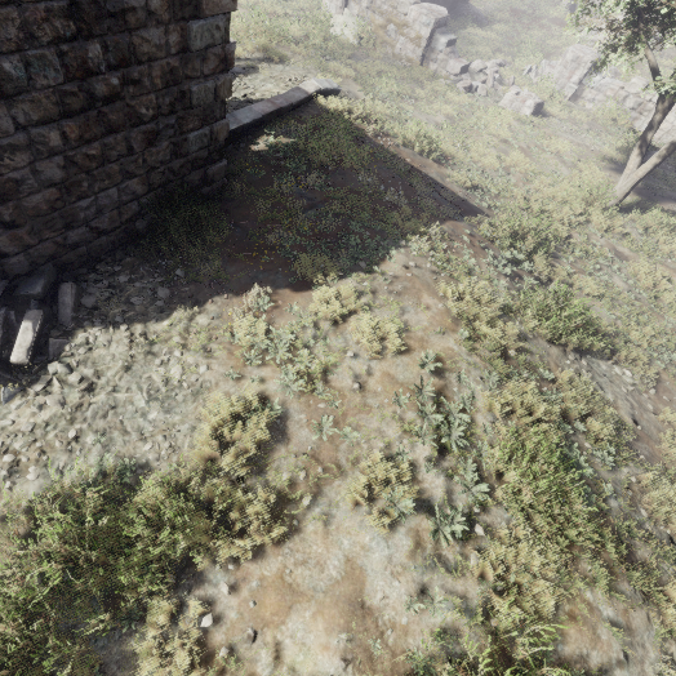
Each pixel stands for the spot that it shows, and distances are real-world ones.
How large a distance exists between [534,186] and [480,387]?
9.66 meters

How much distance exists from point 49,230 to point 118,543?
464 cm

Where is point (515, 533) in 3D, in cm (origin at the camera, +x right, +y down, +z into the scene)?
(189, 211, 453)

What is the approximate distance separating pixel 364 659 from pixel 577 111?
2274 centimetres

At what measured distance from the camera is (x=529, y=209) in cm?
1190

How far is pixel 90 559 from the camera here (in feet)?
13.8

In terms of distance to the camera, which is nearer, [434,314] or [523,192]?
[434,314]

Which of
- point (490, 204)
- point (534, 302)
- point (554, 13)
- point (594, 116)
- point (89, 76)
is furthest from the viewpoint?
point (554, 13)

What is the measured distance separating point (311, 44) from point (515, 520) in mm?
17819

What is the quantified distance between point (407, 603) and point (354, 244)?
18.1 feet

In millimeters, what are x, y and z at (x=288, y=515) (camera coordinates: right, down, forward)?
(-592, 2073, 4740)

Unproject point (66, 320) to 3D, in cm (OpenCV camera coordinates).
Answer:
(-423, -26, 617)

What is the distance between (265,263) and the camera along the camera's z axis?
744cm

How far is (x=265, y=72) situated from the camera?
1260 centimetres

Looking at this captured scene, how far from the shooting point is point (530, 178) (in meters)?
13.4

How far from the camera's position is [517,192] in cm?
1269

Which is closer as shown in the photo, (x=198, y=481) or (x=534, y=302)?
(x=198, y=481)

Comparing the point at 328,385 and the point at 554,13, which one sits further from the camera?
the point at 554,13

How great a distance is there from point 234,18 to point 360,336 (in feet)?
53.6

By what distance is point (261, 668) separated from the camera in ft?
12.6

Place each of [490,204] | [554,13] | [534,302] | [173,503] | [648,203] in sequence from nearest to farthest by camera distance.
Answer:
1. [173,503]
2. [534,302]
3. [490,204]
4. [648,203]
5. [554,13]

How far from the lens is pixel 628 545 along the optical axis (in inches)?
199

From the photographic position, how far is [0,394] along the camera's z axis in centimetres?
523
